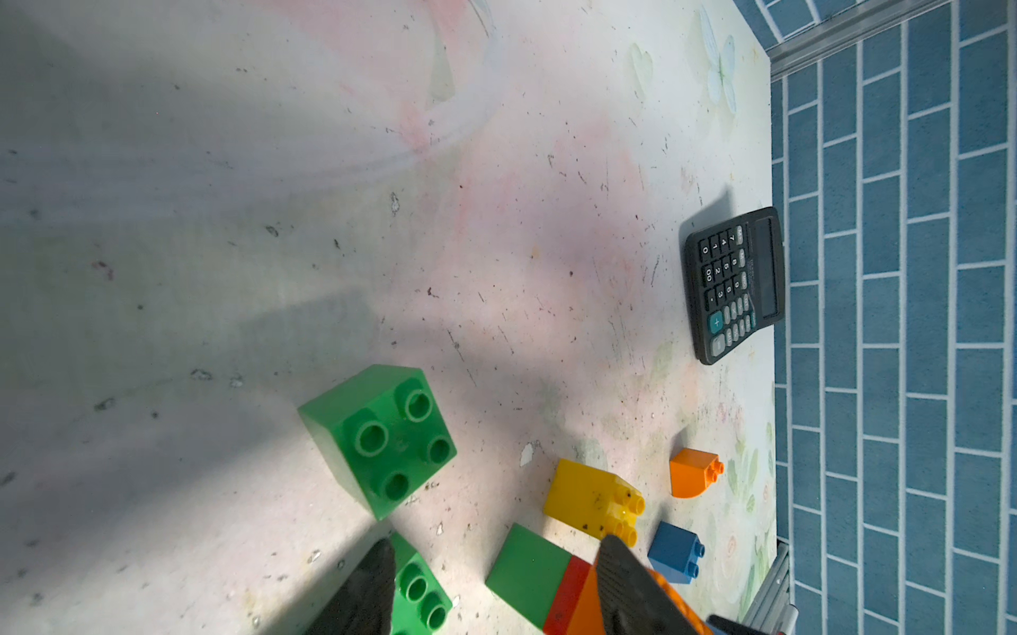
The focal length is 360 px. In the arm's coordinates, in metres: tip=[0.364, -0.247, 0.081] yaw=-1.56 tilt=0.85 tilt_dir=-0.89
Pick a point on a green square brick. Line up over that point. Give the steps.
Green square brick: pixel (527, 572)
Where the gripper would land: (387, 475)
Offset right in the picture ≈ 0.062 m
Offset up in the picture ≈ -0.053 m
Picture right, in the arm's axes = (cos(yaw), sin(yaw)) = (cos(-1.56), sin(-1.56)) = (0.011, -1.000)
Picture up, in the arm's axes = (-sin(yaw), cos(yaw)) = (1.000, 0.011)
Move = offset right · picture right + offset up · picture up = 0.062 · (0.011, -1.000) + (-0.053) · (1.000, 0.011) = (-0.052, -0.063) m
New position = tip + move = (0.364, -0.247) + (-0.052, -0.063) = (0.312, -0.310) m
Length of the move = √((-0.052)² + (-0.063)²) = 0.082 m
Lined up to begin with (within 0.02 m)? 0.082 ≥ 0.02, so no
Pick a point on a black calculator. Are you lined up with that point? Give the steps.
Black calculator: pixel (732, 252)
Where the gripper would land: (387, 475)
Offset right in the picture ≈ 0.338 m
Offset up in the picture ≈ 0.134 m
Picture right, in the arm's axes = (cos(yaw), sin(yaw)) = (cos(-1.56), sin(-1.56)) = (0.011, -1.000)
Picture up, in the arm's axes = (-sin(yaw), cos(yaw)) = (1.000, 0.011)
Move = offset right · picture right + offset up · picture up = 0.338 · (0.011, -1.000) + 0.134 · (1.000, 0.011) = (0.138, -0.337) m
New position = tip + move = (0.364, -0.247) + (0.138, -0.337) = (0.502, -0.584) m
Length of the move = √(0.138² + (-0.337)²) = 0.364 m
Lined up (within 0.02 m)? 0.364 ≥ 0.02, so no
